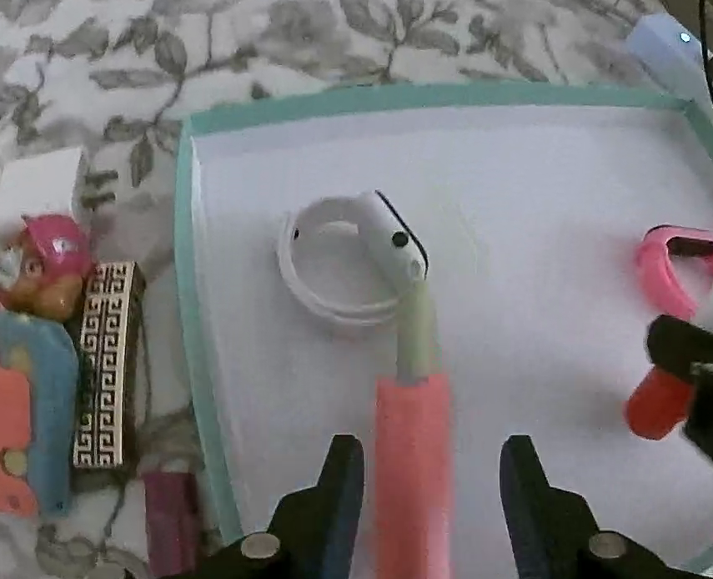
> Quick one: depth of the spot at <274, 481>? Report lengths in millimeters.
approx. 168 mm
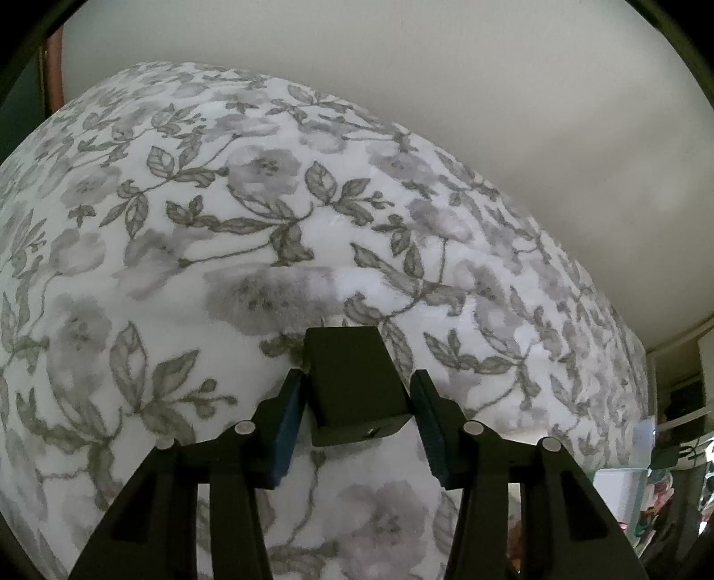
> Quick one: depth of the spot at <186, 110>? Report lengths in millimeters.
approx. 199 mm
